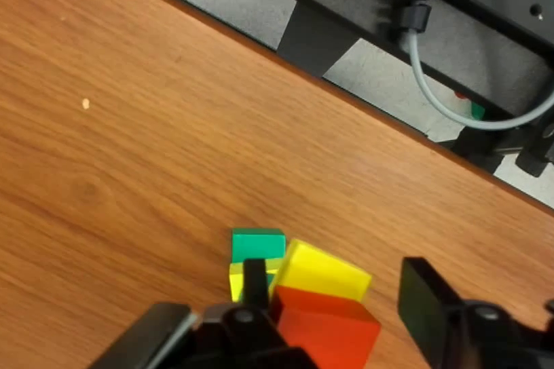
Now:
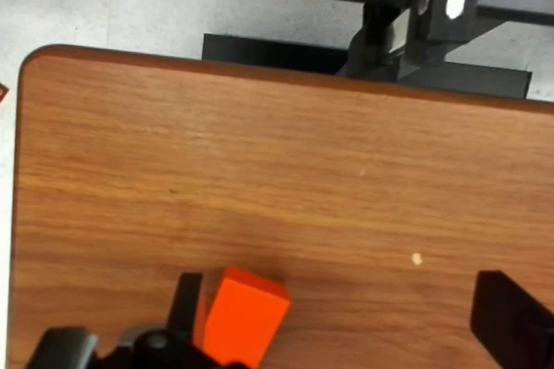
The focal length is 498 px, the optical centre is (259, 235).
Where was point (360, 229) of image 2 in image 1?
[49, 62]
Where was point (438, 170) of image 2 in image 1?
[121, 39]
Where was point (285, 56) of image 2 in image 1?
hidden
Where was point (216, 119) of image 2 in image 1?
out of view
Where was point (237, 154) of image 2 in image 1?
out of view
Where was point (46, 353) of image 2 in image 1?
on the gripper
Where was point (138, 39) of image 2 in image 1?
out of view
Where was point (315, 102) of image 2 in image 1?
out of view
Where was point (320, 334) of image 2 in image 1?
out of view
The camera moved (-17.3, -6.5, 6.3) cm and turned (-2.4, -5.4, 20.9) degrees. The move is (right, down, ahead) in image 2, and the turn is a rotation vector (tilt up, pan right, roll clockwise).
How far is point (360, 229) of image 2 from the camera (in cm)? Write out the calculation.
In image 1: (49, 62)
Lens distortion: small
Without the rotation = (49, 62) rotated by (2.4, 5.4, -20.9) degrees = (50, 122)
Parallax in x = 50 - 360 = -310 px
Pixels from centre = 50 - 259 = -209 px
Depth = (focal length * move right - pixels from centre * move ahead) / parallax = (498 * (-17.3) - (-209) * 6.3) / (-310) = (-8615.4 - (-1316.7)) / (-310) = -7298.7 / (-310) = 23.5 cm
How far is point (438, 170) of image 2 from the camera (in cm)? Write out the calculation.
In image 1: (121, 39)
Lens distortion: small
Without the rotation = (121, 39) rotated by (2.4, 5.4, -20.9) degrees = (105, 74)
Parallax in x = 105 - 438 = -333 px
Pixels from centre = 105 - 259 = -154 px
Depth = (focal length * move right - pixels from centre * move ahead) / parallax = (498 * (-17.3) - (-154) * 6.3) / (-333) = (-8615.4 - (-970.2)) / (-333) = -7645.2 / (-333) = 23.0 cm
